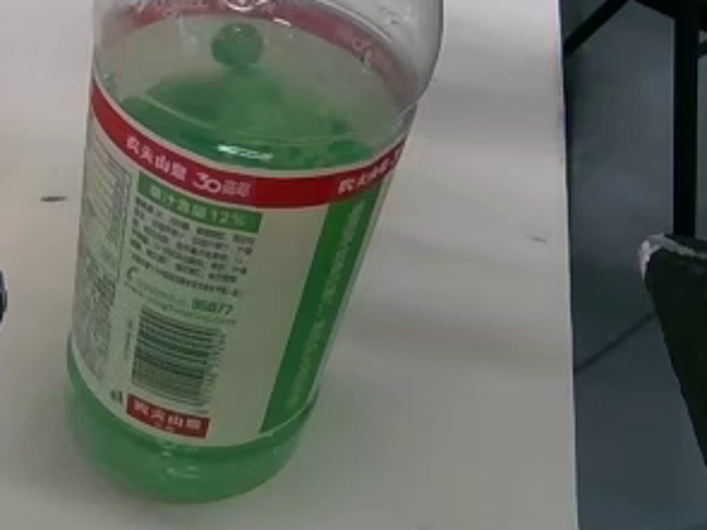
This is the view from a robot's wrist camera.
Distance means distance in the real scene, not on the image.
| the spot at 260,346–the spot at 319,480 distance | 2.3 inches |
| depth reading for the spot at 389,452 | 9.6 inches |
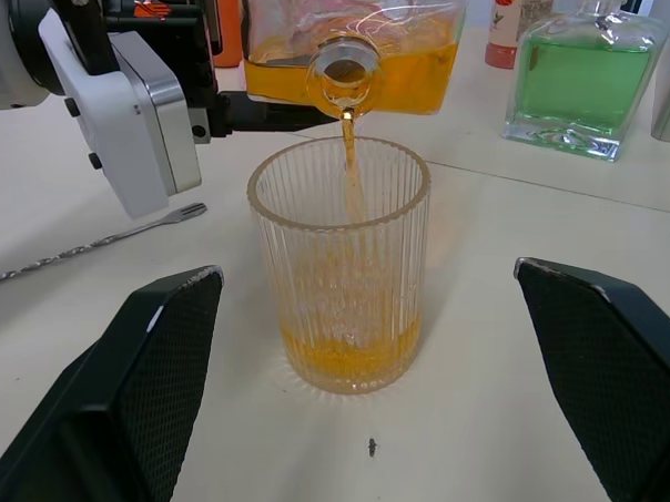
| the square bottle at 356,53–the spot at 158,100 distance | 2.9 inches |
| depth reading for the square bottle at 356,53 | 6.3 inches |
